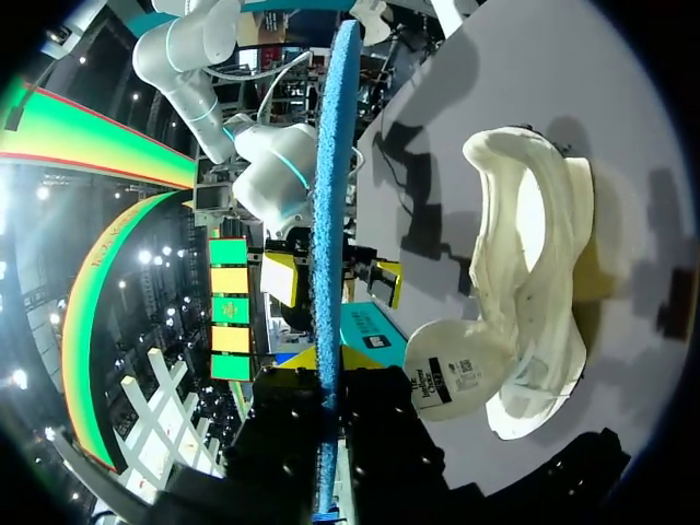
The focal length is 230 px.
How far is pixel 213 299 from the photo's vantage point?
646.0 centimetres

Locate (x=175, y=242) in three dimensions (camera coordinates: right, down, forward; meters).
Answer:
(-4.655, -0.543, 5.271)

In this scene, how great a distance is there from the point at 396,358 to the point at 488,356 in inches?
12.20

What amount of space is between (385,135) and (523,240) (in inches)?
21.16

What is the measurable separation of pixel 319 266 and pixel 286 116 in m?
2.512

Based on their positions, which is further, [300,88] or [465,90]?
[300,88]

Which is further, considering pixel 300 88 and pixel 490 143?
pixel 300 88

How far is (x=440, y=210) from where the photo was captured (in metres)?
0.367

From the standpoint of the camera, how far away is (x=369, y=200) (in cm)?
77.7

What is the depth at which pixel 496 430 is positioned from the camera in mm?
148

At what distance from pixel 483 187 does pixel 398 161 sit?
1.308 ft

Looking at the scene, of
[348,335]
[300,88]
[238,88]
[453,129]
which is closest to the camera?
[453,129]

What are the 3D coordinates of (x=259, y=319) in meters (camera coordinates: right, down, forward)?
(-2.537, 1.803, 6.715)

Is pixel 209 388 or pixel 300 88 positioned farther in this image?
pixel 209 388

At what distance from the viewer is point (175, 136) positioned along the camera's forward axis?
14.619 feet

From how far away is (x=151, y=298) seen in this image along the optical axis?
4301 millimetres

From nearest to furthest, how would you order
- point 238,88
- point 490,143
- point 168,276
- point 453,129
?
1. point 490,143
2. point 453,129
3. point 238,88
4. point 168,276

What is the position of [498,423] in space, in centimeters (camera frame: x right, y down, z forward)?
(15.7, 16.2, 14.8)

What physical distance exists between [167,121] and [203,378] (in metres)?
7.744

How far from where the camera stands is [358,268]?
0.755ft

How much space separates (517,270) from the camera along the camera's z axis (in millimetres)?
173

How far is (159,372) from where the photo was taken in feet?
11.878

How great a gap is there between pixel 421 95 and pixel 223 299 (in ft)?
24.388
